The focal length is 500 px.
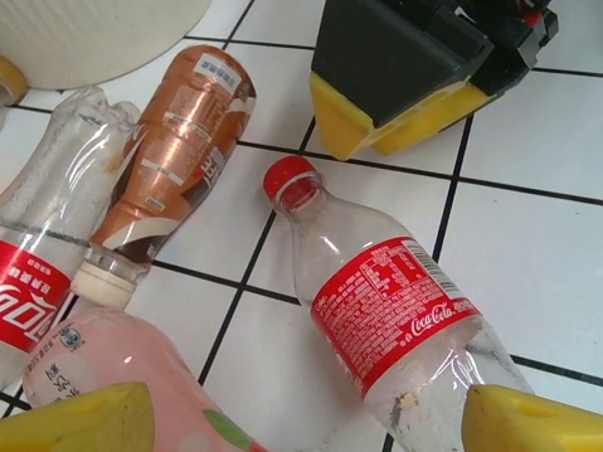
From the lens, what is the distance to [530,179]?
288mm

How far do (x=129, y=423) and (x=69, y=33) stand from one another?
356 millimetres

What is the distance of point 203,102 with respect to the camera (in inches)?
11.39

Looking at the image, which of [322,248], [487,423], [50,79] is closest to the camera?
[487,423]

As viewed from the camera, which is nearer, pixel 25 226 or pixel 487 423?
pixel 487 423

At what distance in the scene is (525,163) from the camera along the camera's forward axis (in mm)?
294

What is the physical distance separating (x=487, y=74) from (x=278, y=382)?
7.16 inches

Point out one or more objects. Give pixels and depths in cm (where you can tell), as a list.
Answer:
- brown bottle (176, 149): 28.1 cm
- pink bottle (151, 388)

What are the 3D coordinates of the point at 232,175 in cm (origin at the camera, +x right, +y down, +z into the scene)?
(-4.6, -3.3, 33.0)

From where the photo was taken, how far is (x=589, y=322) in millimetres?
240

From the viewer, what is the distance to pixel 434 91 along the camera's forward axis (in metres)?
0.176

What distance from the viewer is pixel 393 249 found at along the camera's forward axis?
0.213 meters

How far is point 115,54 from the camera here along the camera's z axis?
38.7 centimetres

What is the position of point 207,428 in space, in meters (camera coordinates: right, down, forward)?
(-0.037, 0.080, 0.195)

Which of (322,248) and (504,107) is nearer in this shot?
(322,248)

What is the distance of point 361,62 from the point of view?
0.184 meters

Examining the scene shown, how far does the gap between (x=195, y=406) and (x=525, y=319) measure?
0.536 ft

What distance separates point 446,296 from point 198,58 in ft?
0.652
